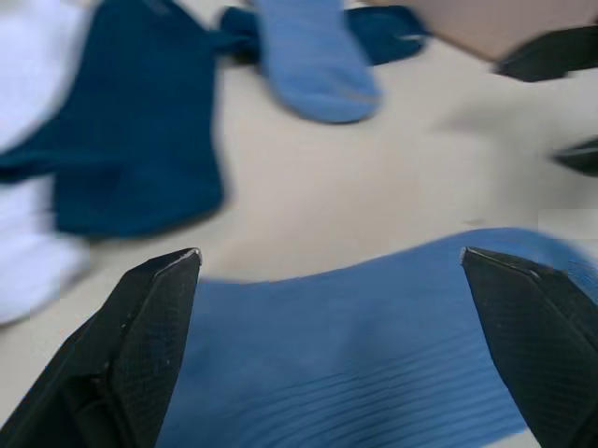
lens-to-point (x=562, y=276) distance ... 7.1 cm
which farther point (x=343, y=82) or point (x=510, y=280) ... point (x=343, y=82)
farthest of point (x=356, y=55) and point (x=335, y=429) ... point (x=356, y=55)
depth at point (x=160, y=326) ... 7.2 cm
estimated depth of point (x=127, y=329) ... 6.1 cm
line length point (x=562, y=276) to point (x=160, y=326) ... 7.9 cm
